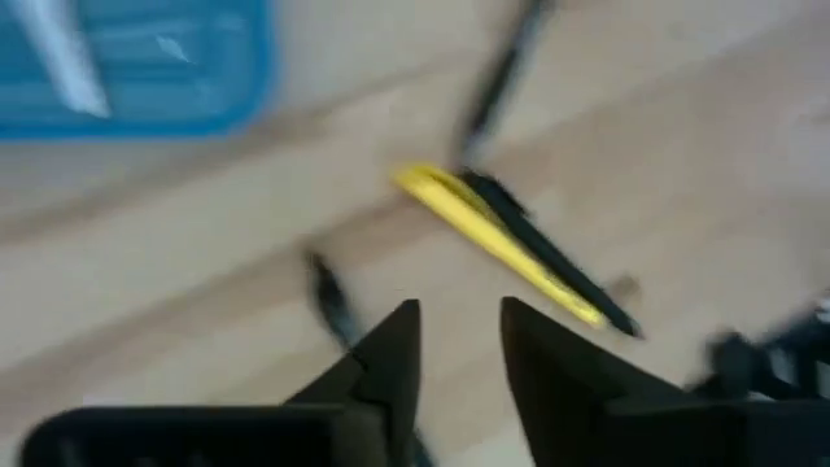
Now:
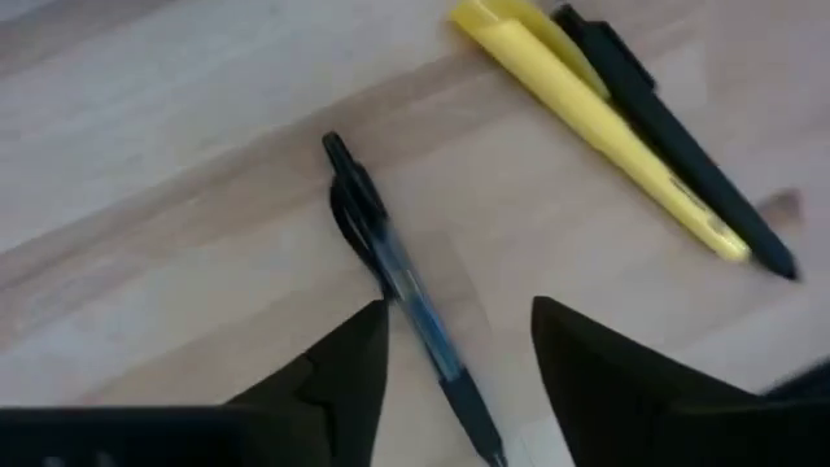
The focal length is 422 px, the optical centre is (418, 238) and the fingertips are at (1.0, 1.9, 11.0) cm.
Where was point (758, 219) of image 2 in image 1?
[604, 296]
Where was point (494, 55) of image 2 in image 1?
[421, 200]
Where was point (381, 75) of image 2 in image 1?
[343, 211]
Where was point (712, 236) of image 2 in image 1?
[576, 309]
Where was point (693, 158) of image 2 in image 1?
[558, 259]
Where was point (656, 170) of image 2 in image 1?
[534, 267]
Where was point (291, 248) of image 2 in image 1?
[278, 329]
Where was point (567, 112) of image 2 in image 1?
[471, 233]
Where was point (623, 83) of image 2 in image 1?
[507, 214]
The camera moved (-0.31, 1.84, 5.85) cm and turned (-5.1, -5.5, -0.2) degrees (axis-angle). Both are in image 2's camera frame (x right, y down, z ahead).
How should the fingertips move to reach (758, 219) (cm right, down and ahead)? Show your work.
Match in image 1: (604, 296)
Lens distortion: small
Without the rotation = (604, 296) rotated by (5.1, 5.5, 0.2) degrees = (653, 261)
Shift in x = 653 − 758 = -105 px
Pixels from centre = 653 − 418 = 235 px
Depth = (focal length × move right − pixels from centre × move ahead) / shift = (422 × (-0.31) − 235 × 5.85) / (-105) = (-130.82 − 1374.75) / (-105) = -1505.57 / (-105) = 14.3 cm
Right of the camera ≈ 11.7 cm
Down from the camera ≈ -0.6 cm
Offset = (right, down, depth) − fingertips = (11.7, -0.6, 14.3) − (1.0, 1.9, 11.0) = (10.7, -2.5, 3.3) cm
Would the fingertips close on that exact spot? no
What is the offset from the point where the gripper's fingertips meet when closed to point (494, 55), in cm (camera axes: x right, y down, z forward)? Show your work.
Match in image 1: (421, 200)
Lens distortion: small
Without the rotation = (421, 200) rotated by (5.1, 5.5, 0.2) degrees = (462, 161)
Shift in y = 161 − 55 = 106 px
Pixels from centre = 161 − 238 = -77 px
Depth = (focal length × move down − pixels from centre × move ahead) / shift = (422 × 1.84 − (-77) × 5.85) / 106 = (776.48 − (-450.45)) / 106 = 1226.93 / 106 = 11.6 cm
Right of the camera = (x − centre x) × depth / focal length = (494 − 418) × 11.6 / 422 = 2.1 cm
Down from the camera = (y − centre y) × depth / focal length = (55 − 238) × 11.6 / 422 = -5.0 cm
Offset = (right, down, depth) − fingertips = (2.1, -5.0, 11.6) − (1.0, 1.9, 11.0) = (1.1, -6.9, 0.6) cm
Would the fingertips close on that exact spot? no
